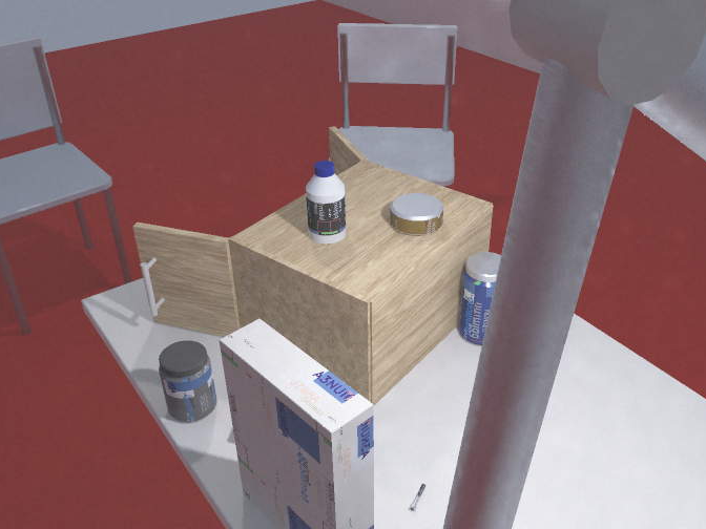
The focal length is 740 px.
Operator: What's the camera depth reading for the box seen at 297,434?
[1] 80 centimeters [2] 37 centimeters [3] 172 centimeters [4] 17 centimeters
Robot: 1
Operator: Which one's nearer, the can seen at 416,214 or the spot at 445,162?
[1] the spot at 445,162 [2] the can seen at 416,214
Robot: 2
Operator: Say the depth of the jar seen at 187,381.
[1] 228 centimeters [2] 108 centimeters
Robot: 2
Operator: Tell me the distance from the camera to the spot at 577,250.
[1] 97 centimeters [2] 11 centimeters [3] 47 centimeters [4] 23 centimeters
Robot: 3
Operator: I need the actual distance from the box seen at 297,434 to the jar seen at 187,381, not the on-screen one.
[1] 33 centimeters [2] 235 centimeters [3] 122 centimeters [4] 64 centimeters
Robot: 1
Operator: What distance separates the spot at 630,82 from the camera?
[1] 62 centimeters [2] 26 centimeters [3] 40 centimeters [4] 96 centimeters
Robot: 3
